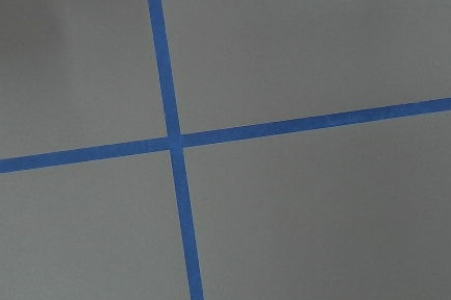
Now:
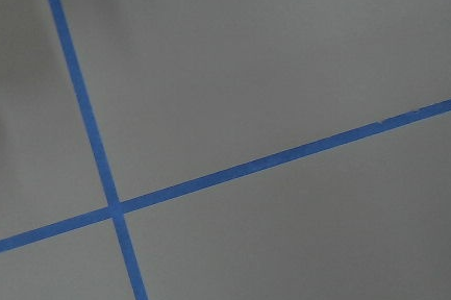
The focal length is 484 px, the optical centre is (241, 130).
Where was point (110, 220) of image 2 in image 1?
[168, 152]
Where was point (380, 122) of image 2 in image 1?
out of view
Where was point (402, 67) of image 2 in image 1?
out of view
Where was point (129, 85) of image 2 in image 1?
[211, 7]
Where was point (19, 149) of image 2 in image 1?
[77, 57]
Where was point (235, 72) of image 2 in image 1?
[331, 12]
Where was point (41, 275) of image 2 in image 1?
[83, 199]
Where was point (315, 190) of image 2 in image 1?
[391, 156]
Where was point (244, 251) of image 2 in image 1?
[305, 208]
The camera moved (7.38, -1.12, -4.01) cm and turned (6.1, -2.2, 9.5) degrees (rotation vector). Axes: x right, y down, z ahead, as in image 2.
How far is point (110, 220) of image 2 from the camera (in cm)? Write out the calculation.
Match in image 1: (168, 152)
Lens distortion: small
With the camera's turn undone = (168, 152) rotated by (-6.1, 2.2, -9.5) degrees = (195, 214)
Disparity in x = 195 - 110 = 85 px
Pixels from centre = 195 - 241 = -46 px
Depth = (focal length * move right - pixels from centre * move ahead) / disparity = (484 * 7.38 - (-46) * (-4.01)) / 85 = (3571.92 - 184.46) / 85 = 3387.46 / 85 = 39.9 cm
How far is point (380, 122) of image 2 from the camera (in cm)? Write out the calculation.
Match in image 1: out of view, so can't triangulate
Depth: about 41.2 cm
